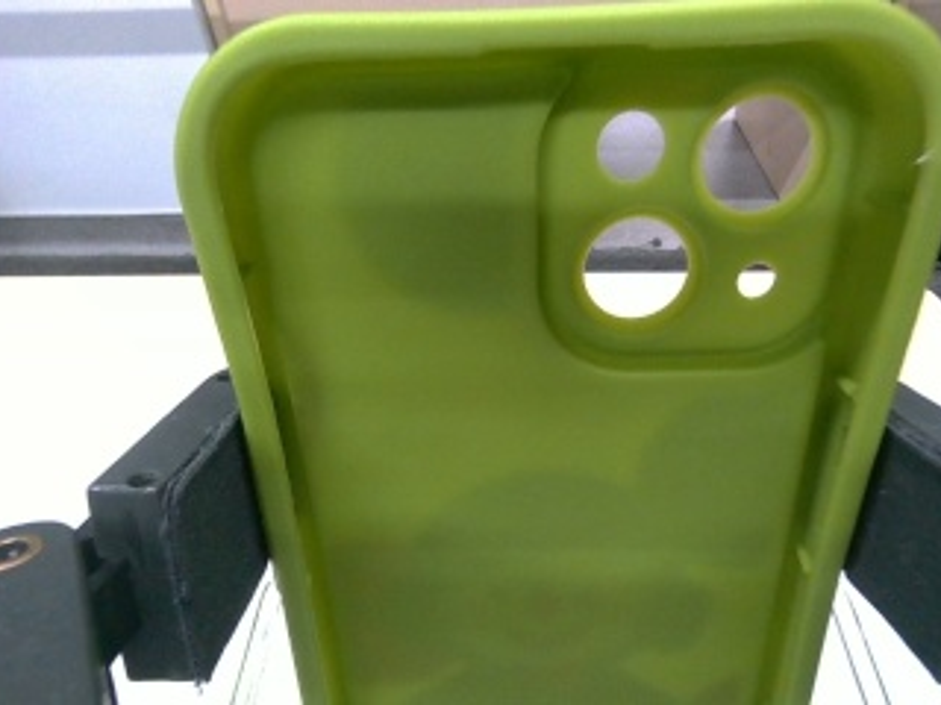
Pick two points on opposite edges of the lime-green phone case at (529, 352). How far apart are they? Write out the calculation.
Actual size ≈ 7.1 cm
Edge pixels: (227, 352), (904, 352)
Apparent size = 904 − 227 = 677 px
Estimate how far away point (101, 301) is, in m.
0.32
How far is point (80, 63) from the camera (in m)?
1.19
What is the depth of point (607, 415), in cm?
7.6
